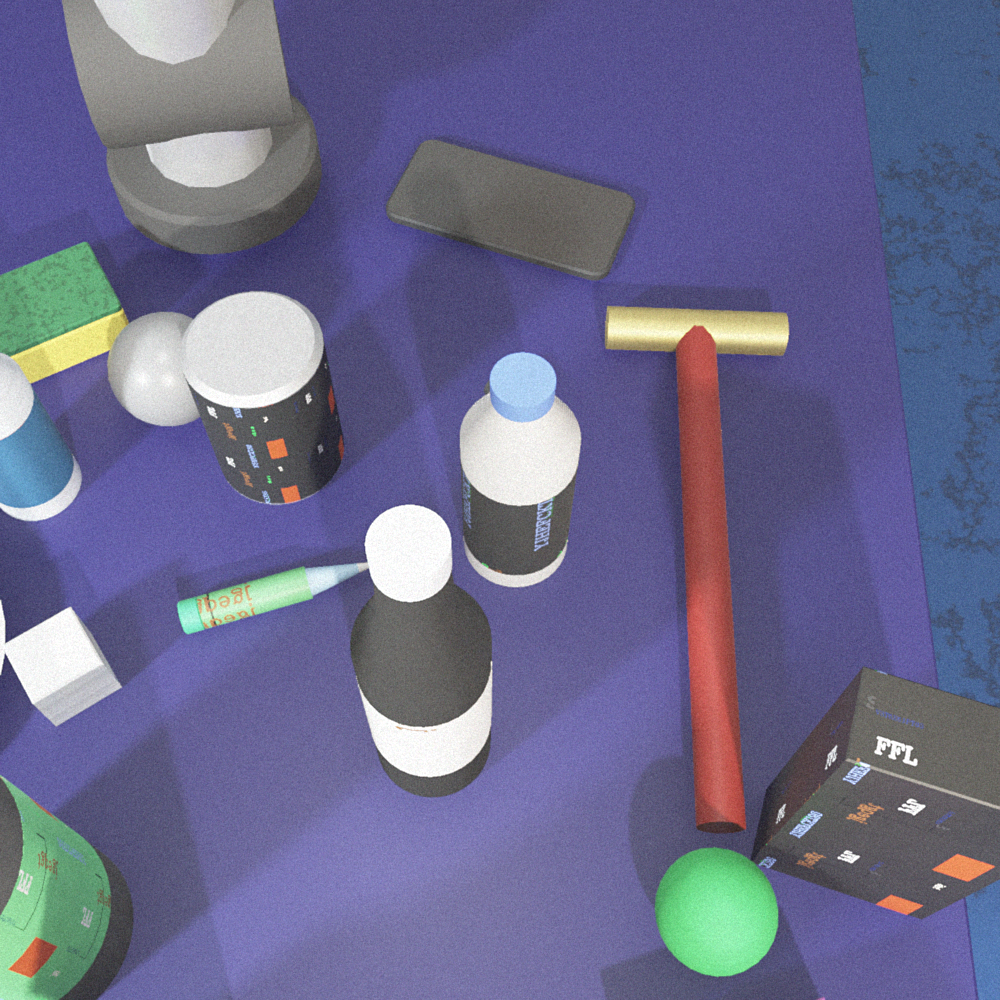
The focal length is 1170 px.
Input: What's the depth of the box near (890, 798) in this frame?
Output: 0.447 metres
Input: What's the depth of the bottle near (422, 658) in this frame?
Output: 0.458 metres
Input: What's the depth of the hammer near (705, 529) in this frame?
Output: 0.647 metres
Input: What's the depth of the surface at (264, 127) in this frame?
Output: 0.727 metres
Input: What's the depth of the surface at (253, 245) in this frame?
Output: 0.769 metres
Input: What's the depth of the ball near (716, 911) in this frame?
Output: 0.520 metres
